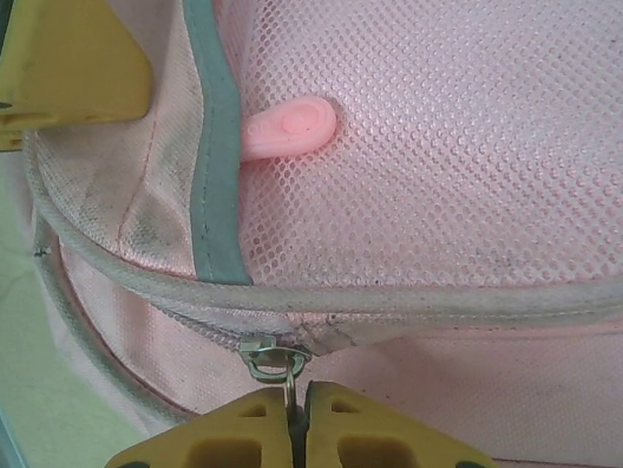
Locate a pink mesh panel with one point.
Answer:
(469, 114)

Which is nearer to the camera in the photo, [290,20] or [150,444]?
[150,444]

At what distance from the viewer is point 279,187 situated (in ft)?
0.33

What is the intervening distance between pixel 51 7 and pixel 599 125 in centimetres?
10.7

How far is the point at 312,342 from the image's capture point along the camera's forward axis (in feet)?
0.29

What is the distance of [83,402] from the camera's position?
9.15 inches

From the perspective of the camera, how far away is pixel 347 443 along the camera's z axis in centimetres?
7.1

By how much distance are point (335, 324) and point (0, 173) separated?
29.5cm

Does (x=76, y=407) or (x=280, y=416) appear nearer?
(x=280, y=416)

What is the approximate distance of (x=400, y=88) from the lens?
0.330ft

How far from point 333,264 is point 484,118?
0.136ft

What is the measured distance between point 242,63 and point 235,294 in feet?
0.20

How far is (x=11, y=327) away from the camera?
10.24 inches

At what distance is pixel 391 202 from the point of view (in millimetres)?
94

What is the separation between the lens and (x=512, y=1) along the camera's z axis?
100mm

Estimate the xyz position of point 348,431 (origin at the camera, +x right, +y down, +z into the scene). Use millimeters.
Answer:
(6, 31, 72)

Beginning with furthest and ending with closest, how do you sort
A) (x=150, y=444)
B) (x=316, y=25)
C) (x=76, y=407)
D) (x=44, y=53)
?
(x=76, y=407), (x=316, y=25), (x=44, y=53), (x=150, y=444)

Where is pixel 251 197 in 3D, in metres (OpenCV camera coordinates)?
(-0.013, -0.008, 0.099)
